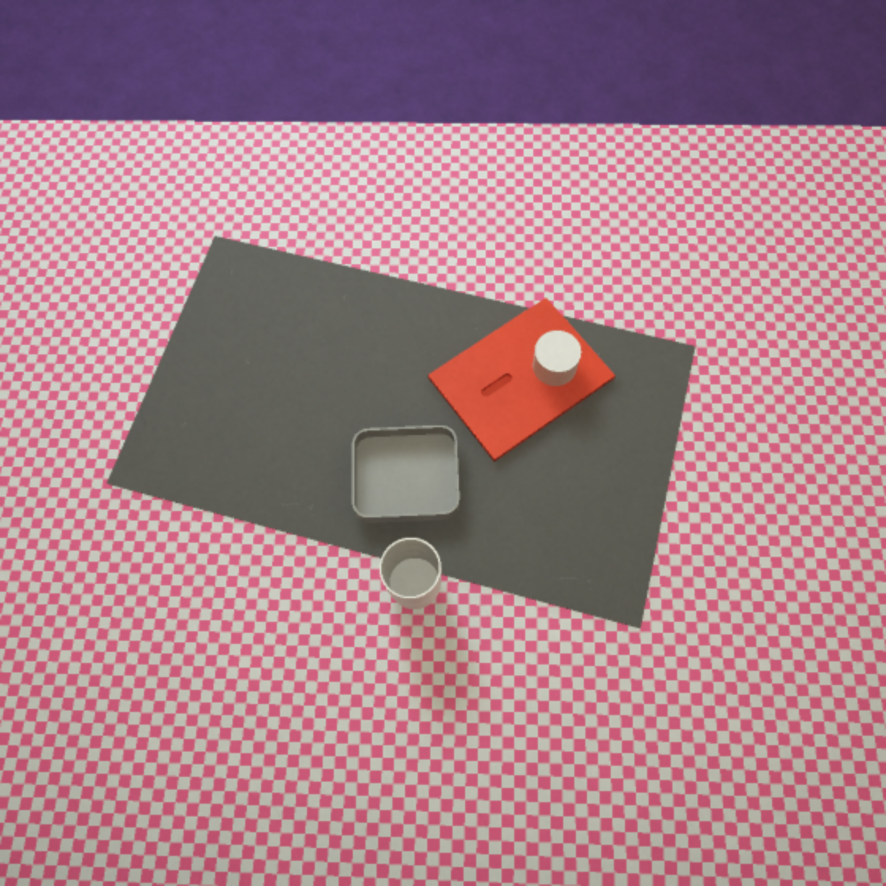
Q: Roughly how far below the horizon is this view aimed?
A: 69 degrees
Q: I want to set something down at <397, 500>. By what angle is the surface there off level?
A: 0 degrees
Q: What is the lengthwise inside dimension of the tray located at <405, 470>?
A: 10.4 cm
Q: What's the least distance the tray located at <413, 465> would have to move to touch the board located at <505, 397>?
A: 1.8 cm
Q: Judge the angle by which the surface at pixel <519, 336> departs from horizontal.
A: 0 degrees
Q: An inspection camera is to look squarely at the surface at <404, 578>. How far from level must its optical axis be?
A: 90 degrees
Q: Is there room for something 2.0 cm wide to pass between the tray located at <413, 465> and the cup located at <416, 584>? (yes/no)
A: Yes
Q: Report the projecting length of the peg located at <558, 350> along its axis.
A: 3.6 cm
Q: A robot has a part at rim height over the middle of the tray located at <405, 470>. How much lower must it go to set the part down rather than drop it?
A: 1.9 cm
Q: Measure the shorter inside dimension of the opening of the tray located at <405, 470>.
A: 9.1 cm
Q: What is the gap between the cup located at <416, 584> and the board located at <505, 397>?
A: 12.5 cm
